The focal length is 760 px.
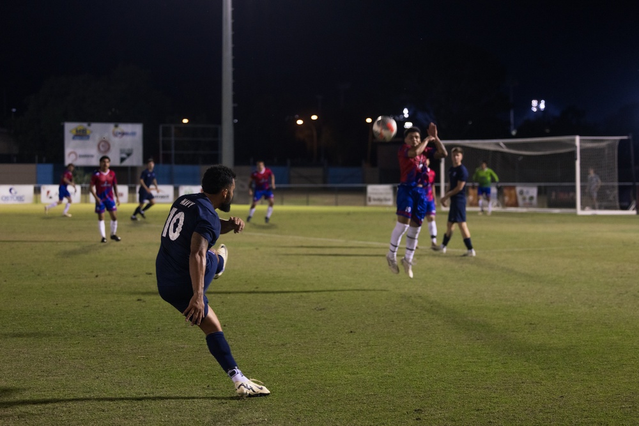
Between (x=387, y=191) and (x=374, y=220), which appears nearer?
(x=374, y=220)

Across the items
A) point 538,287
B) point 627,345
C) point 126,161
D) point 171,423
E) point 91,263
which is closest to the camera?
point 171,423

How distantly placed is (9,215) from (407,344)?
1065 inches

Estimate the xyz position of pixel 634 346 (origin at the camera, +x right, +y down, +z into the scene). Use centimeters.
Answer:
(297, 126, 717)

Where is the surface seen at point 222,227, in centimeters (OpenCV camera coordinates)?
(-77, 12, 608)

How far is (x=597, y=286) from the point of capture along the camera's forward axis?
11164 millimetres

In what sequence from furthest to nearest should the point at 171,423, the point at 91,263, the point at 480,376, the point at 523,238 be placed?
the point at 523,238
the point at 91,263
the point at 480,376
the point at 171,423

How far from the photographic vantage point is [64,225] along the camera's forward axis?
2516 cm

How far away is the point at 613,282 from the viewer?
1155cm

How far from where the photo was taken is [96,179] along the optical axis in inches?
722

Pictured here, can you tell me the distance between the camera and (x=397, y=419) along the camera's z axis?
5.04m

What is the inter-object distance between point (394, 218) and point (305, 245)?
12.1 metres

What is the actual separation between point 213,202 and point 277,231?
17.4 m

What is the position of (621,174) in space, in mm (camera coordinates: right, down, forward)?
(19748, -2508, 49688)

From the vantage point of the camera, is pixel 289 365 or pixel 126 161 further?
pixel 126 161

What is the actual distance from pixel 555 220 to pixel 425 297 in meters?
19.5

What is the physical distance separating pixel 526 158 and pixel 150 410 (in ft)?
125

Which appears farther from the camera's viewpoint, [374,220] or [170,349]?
[374,220]

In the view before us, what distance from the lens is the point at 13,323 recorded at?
27.3 feet

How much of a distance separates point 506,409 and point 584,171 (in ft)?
106

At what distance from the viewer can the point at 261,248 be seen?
1738 centimetres

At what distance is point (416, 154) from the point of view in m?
11.4

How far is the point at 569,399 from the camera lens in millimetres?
5488
